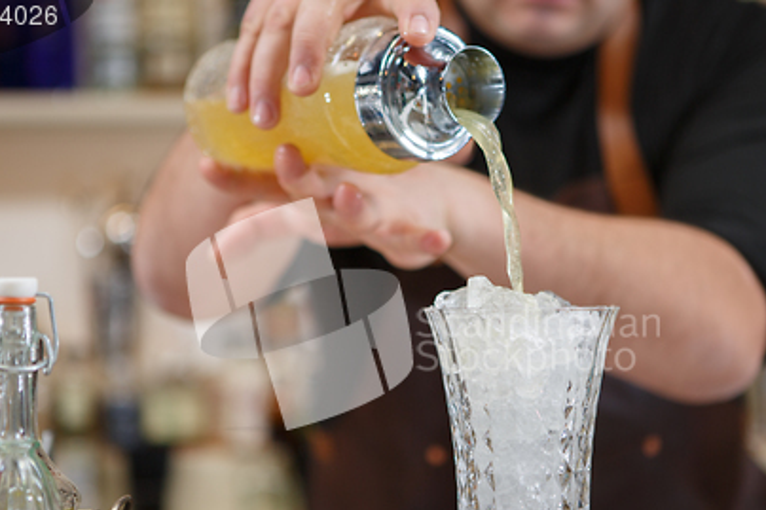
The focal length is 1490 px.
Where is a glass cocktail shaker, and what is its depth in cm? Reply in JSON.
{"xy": [355, 105], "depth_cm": 88.6}
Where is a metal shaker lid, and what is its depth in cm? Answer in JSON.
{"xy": [425, 93], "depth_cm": 87.0}
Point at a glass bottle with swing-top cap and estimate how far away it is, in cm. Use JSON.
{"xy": [14, 469], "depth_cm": 77.3}
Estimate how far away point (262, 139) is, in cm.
98.1
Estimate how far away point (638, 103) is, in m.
1.325
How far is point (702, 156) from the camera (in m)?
1.248
